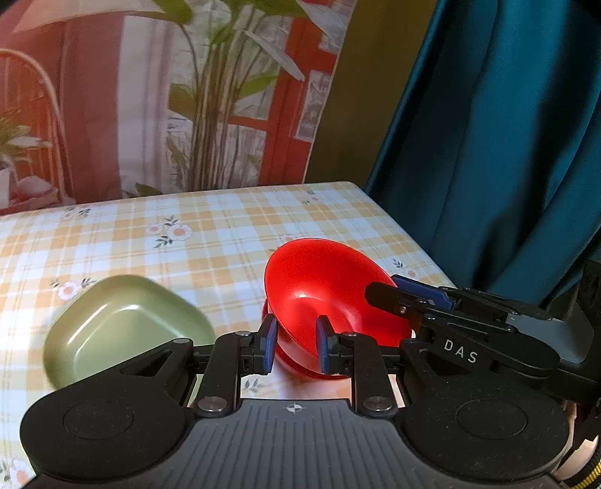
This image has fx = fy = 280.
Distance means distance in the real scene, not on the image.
The distance separating the spot at <329, 81> and the spot at <219, 38> is roughly 233 millimetres.
Comparing the spot at <65, 263> and the spot at <84, 304>, the more distant object is the spot at <65, 263>.
Measured from the camera, the spot at <219, 38> is 357 millimetres away.
Measured from the camera, the spot at <329, 81> is 480 millimetres away.
The distance separating the spot at <138, 145> and the spot at <102, 231> is roughly 194 millimetres.
For the spot at <138, 145> versus the spot at <102, 231>, closer to the camera is the spot at <102, 231>.
The spot at <397, 97> is at a depth of 618 millimetres.
